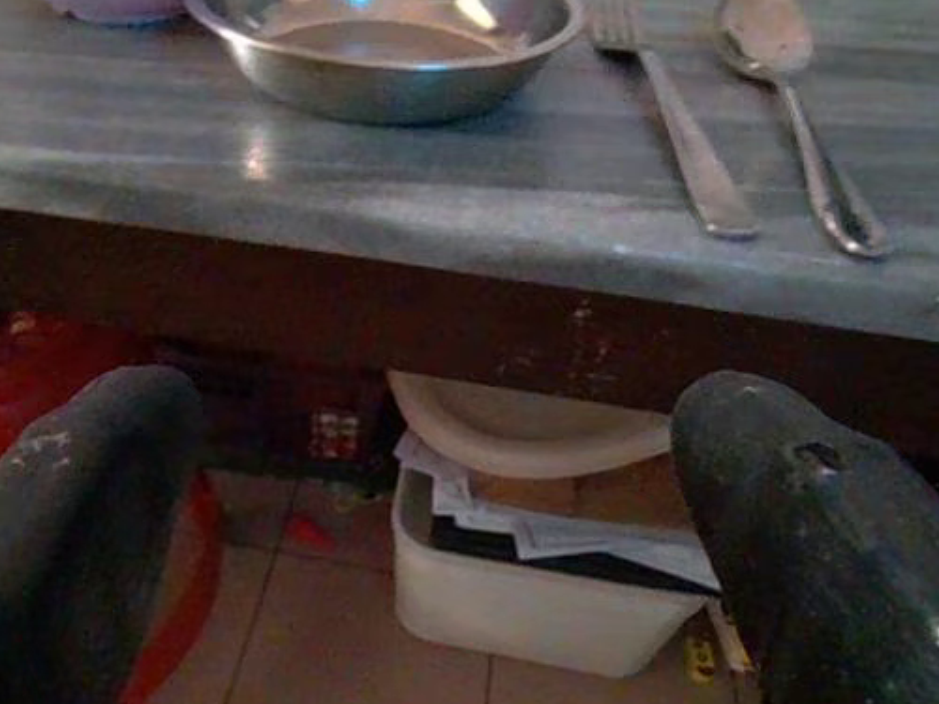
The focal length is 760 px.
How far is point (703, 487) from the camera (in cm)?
9.1
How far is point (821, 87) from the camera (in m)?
0.310
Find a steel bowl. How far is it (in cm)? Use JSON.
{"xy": [376, 32], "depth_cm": 30.7}
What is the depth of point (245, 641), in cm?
84.5
